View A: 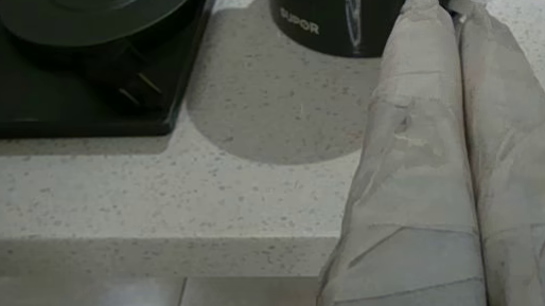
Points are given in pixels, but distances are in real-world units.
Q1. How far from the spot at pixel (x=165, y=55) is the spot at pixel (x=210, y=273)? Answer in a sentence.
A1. From the spot at pixel (x=210, y=273) to the spot at pixel (x=165, y=55) it is 14.6 centimetres.

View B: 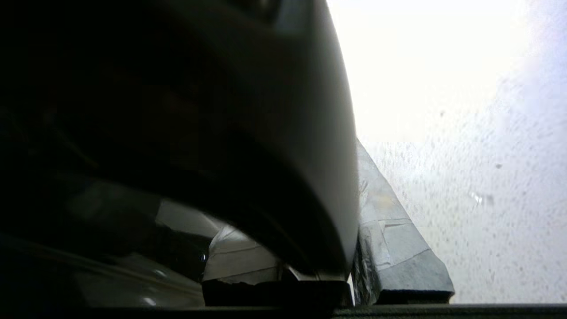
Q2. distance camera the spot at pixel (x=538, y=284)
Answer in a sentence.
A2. The distance between the lens and the spot at pixel (x=538, y=284) is 25.2 centimetres.

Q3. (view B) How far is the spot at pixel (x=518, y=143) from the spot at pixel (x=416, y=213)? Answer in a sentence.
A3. Measured point to point, the spot at pixel (x=518, y=143) and the spot at pixel (x=416, y=213) are 15.1 centimetres apart.

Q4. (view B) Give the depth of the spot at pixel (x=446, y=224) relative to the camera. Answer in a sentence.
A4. From the lens, the spot at pixel (x=446, y=224) is about 28.3 centimetres away.

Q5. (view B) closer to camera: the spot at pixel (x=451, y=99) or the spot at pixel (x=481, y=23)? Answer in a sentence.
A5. Of the spot at pixel (x=451, y=99) and the spot at pixel (x=481, y=23), the shallower in depth is the spot at pixel (x=451, y=99).

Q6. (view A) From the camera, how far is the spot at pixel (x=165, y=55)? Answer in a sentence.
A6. From where the picture was taken, the spot at pixel (x=165, y=55) is about 44.4 centimetres away.

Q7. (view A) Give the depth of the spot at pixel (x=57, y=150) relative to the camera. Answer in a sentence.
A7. Looking through the camera, the spot at pixel (x=57, y=150) is about 41.6 centimetres away.

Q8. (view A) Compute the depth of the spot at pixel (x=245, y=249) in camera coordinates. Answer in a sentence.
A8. The spot at pixel (x=245, y=249) has a depth from the camera of 36.1 centimetres.

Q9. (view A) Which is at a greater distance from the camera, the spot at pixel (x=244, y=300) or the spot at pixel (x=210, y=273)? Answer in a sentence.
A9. Out of the spot at pixel (x=244, y=300) and the spot at pixel (x=210, y=273), the one further from the camera is the spot at pixel (x=244, y=300).

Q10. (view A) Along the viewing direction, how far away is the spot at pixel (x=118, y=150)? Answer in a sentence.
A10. From the look of it, the spot at pixel (x=118, y=150) is 40.8 centimetres from the camera.

